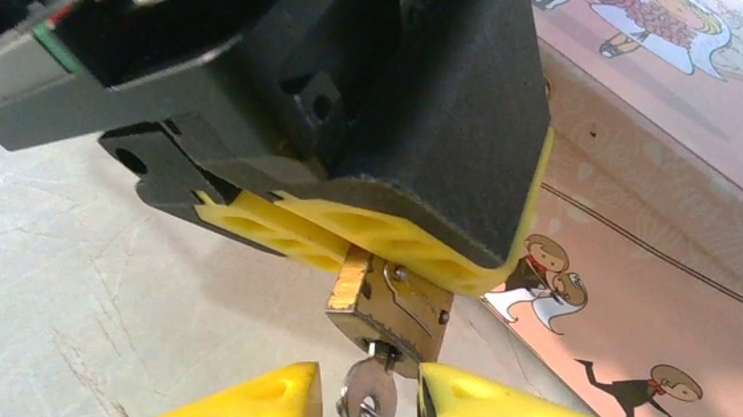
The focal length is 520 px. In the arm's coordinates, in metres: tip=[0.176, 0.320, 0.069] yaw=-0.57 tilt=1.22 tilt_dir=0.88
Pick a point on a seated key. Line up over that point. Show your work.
Seated key: pixel (368, 381)
Spot straight below the gripper: (362, 399)
Error right in the picture ~ 0.001 m
Error up in the picture ~ 0.003 m
Picture right, in the arm's axes = (cos(yaw), sin(yaw)) = (cos(-0.57), sin(-0.57)) = (0.842, -0.540)
Picture up, in the arm's axes = (-sin(yaw), cos(yaw)) = (0.540, 0.842)
Move = error right * picture right + error up * picture up = 0.001 * (0.842, -0.540) + 0.003 * (0.540, 0.842) = (0.002, 0.002) m
Goal = tip + move = (0.176, 0.320) + (0.002, 0.002) = (0.178, 0.322) m
Length of the move = sqrt(0.002**2 + 0.002**2) = 0.003 m
Lined up before the move (within 0.02 m)? 0.003 < 0.02, so yes
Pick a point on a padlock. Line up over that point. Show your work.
Padlock: pixel (376, 305)
Spot straight below the gripper: (362, 399)
Error right in the picture ~ 0.000 m
Error up in the picture ~ 0.013 m
Picture right, in the arm's axes = (cos(yaw), sin(yaw)) = (cos(-0.57), sin(-0.57)) = (0.842, -0.540)
Picture up, in the arm's axes = (-sin(yaw), cos(yaw)) = (0.540, 0.842)
Move = error right * picture right + error up * picture up = 0.000 * (0.842, -0.540) + 0.013 * (0.540, 0.842) = (0.007, 0.011) m
Goal = tip + move = (0.176, 0.320) + (0.007, 0.011) = (0.183, 0.331) m
Length of the move = sqrt(0.007**2 + 0.011**2) = 0.013 m
Lined up before the move (within 0.02 m)? 0.013 < 0.02, so yes
